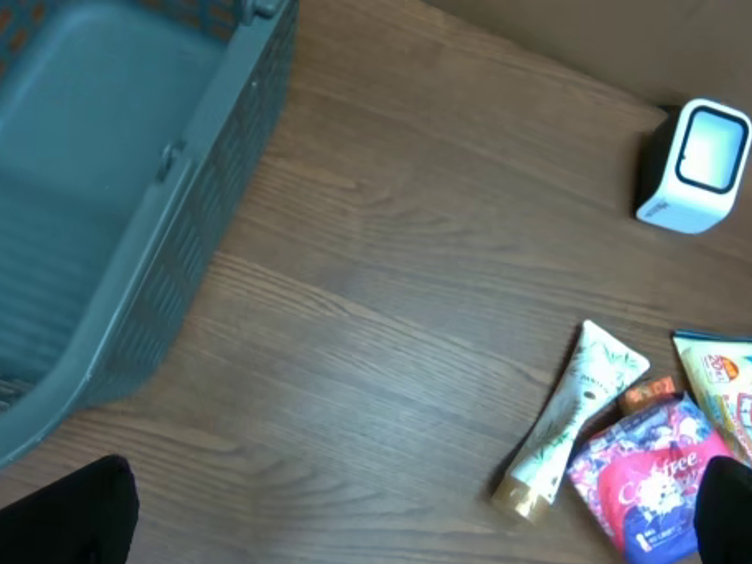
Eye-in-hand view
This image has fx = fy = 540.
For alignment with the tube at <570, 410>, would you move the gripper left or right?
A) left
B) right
B) right
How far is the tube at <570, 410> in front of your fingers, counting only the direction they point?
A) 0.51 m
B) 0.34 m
B) 0.34 m
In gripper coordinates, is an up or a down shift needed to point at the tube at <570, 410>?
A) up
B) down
B) down
